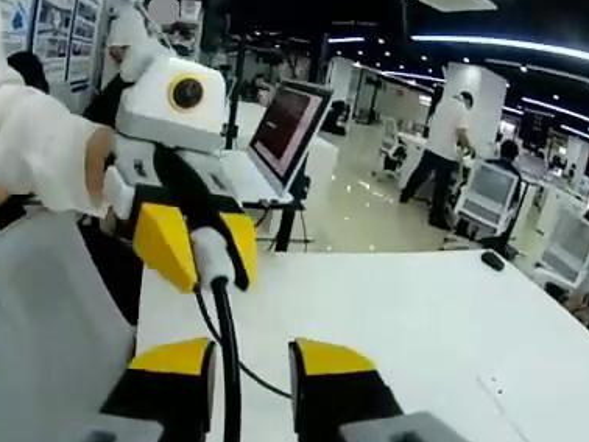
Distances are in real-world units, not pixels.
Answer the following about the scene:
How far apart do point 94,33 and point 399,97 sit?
4996mm

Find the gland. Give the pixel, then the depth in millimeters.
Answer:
(214, 265), 145 millimeters

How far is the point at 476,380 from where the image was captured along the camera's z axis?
491 millimetres

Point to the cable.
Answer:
[232, 430]

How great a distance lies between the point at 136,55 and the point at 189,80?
0.151ft

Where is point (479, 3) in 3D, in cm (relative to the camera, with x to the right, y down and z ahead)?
(198.3, -213.5, 241.7)

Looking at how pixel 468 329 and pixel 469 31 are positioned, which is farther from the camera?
pixel 469 31

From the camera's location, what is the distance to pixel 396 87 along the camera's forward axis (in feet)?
17.915

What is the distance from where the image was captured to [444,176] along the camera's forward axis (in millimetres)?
3443

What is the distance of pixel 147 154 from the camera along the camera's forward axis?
0.654ft

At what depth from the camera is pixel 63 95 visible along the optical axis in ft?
7.507

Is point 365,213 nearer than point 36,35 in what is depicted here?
No

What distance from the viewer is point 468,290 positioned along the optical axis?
80.0cm

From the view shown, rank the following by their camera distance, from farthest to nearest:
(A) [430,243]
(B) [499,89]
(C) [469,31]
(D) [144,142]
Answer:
(B) [499,89], (C) [469,31], (A) [430,243], (D) [144,142]

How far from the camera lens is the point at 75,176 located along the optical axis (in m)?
0.243

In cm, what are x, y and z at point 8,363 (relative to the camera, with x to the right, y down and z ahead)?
(-24.1, 13.3, 18.4)

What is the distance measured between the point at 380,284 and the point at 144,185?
671 millimetres

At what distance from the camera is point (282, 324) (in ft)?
1.817

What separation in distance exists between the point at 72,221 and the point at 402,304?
64.8cm
